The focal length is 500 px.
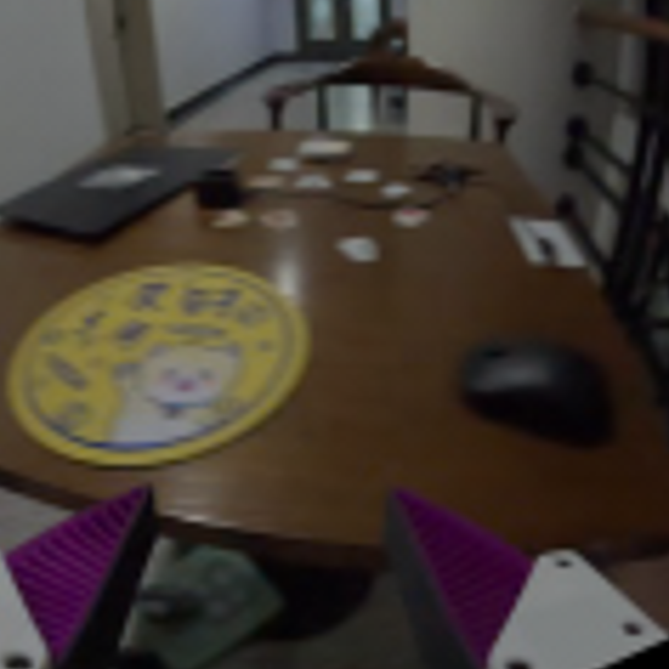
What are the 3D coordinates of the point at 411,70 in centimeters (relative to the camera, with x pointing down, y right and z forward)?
(-77.0, 24.8, 131.1)

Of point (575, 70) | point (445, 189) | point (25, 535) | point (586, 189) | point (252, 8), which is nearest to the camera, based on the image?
point (445, 189)

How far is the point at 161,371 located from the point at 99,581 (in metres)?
0.243

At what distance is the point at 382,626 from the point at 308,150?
0.876 meters

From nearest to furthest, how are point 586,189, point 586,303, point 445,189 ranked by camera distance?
1. point 586,303
2. point 445,189
3. point 586,189

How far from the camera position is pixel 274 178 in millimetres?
618

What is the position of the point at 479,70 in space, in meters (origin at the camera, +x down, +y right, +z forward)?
(-0.873, 0.516, 1.457)

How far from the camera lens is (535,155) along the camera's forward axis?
153.1 centimetres

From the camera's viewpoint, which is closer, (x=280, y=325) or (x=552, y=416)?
(x=552, y=416)

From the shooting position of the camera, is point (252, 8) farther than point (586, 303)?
Yes

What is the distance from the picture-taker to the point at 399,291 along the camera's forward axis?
0.410 metres

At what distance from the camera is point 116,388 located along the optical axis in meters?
0.308

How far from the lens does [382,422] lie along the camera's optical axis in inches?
11.64

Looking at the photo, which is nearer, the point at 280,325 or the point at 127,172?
the point at 280,325

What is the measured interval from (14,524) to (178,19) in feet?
13.419

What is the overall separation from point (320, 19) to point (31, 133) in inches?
204.09

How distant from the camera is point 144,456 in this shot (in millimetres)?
265

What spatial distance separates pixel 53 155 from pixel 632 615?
2.920 meters

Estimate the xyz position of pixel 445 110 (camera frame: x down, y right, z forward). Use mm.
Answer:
(-833, 440, 1712)

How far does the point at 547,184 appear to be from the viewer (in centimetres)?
158.5

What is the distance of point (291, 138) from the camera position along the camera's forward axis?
770 millimetres

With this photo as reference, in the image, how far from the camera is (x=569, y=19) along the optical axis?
1211mm

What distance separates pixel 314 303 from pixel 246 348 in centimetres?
7.5
